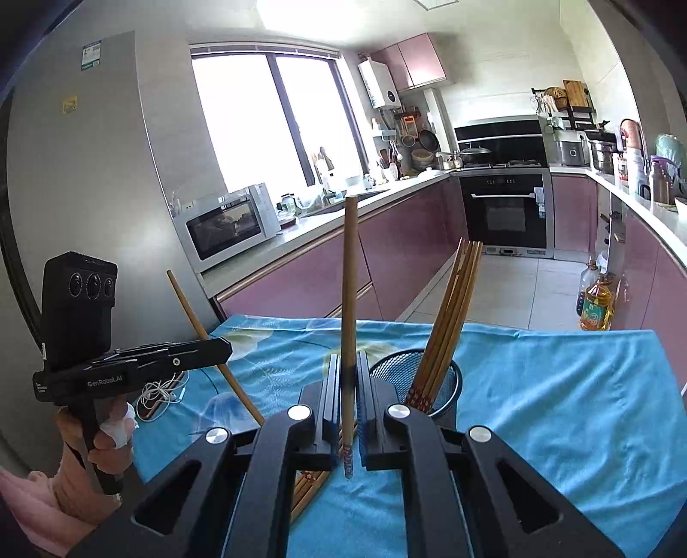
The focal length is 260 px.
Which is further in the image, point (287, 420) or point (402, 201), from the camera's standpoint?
point (402, 201)

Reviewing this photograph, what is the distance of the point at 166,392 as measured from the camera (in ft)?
1.380

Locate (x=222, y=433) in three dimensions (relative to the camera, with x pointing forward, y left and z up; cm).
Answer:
(6.5, 3.7, -4.1)

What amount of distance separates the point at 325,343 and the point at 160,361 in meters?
0.335

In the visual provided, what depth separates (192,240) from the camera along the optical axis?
0.865 m

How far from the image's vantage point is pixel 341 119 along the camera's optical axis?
79.50 inches

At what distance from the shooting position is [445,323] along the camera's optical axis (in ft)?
0.706

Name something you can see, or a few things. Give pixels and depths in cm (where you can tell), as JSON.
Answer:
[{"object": "black mesh holder", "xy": [442, 386]}, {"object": "coiled white cable", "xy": [159, 395]}, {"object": "blue floral cloth", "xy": [558, 386], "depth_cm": 22.3}]

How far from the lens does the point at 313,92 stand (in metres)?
1.728

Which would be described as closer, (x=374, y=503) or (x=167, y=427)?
(x=374, y=503)

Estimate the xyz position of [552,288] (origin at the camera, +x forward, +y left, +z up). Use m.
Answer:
(1.438, -1.465, 0.060)

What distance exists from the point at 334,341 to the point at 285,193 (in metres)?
1.516

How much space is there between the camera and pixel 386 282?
1.450m

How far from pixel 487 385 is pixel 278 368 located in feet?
1.076

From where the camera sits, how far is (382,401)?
0.285ft

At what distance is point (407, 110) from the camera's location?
2246 mm

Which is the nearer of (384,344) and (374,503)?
(374,503)

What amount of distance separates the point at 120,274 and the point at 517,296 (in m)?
2.016
